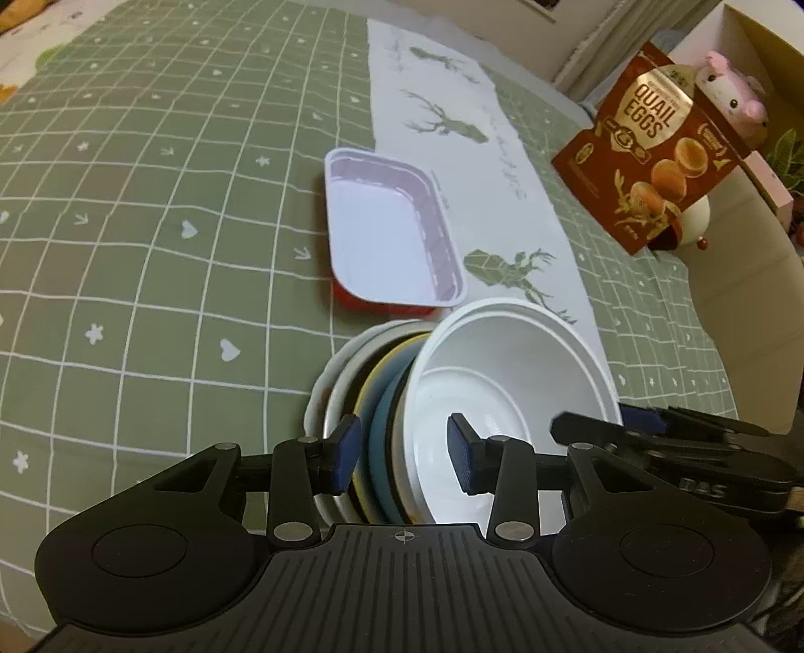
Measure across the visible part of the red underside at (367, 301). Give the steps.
Real span ≈ 7.5 cm
Edge pixels: (333, 292), (423, 316)
Span in pixels = √((423 - 333)² + (316 - 292)²) = 93 px
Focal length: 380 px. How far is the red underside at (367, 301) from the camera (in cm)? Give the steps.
Depth = focal length × real span / span in pixels = 380 × 7.5 / 93 = 30.6 cm
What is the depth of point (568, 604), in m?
0.04
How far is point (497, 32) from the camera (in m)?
1.52
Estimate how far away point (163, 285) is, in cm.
22.8
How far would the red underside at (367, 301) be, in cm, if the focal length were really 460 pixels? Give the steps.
Depth = focal length × real span / span in pixels = 460 × 7.5 / 93 = 37.1 cm
